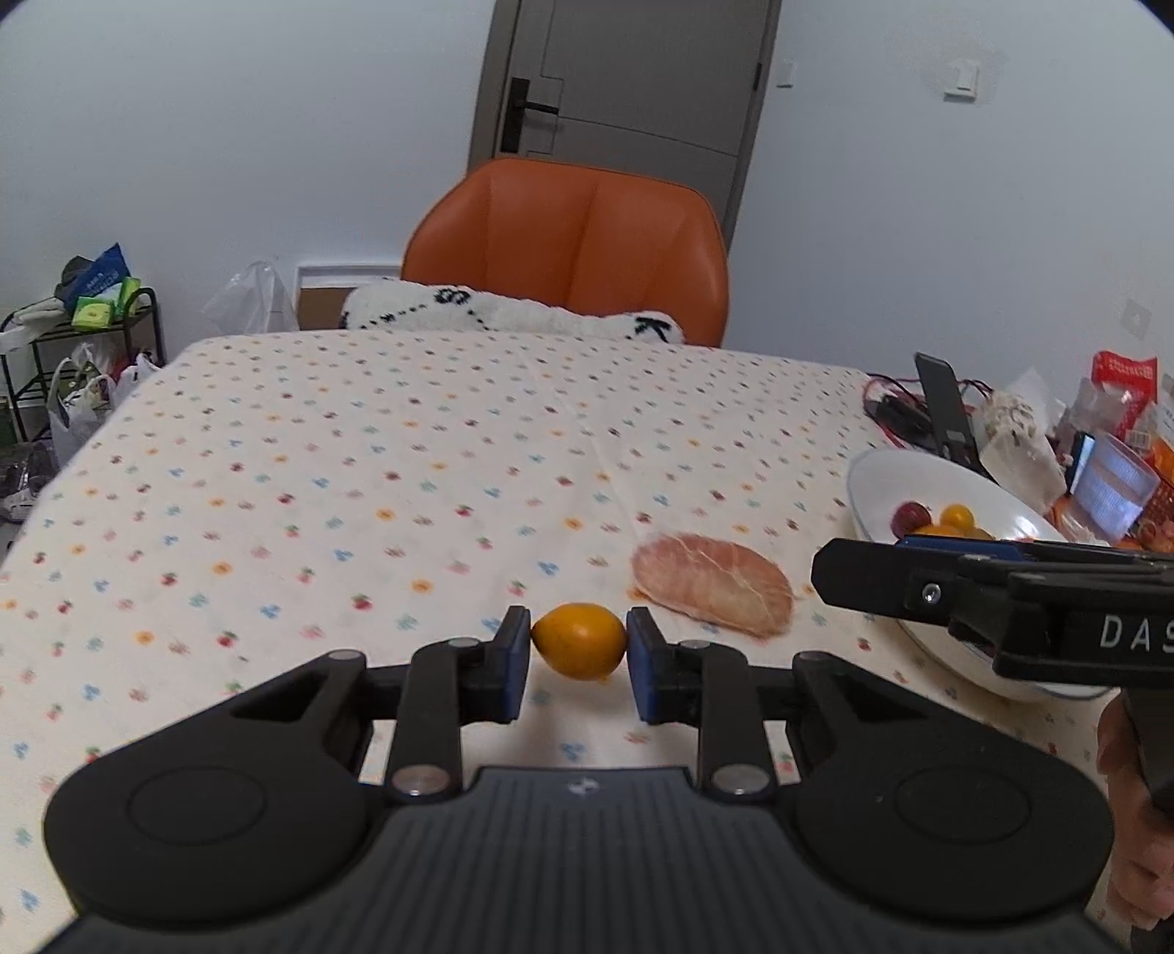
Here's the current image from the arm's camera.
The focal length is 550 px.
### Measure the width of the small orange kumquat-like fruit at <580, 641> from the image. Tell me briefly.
roughly 2.4 cm

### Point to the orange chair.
<580, 243>

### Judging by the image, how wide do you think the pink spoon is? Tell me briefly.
I can't spot any pink spoon.

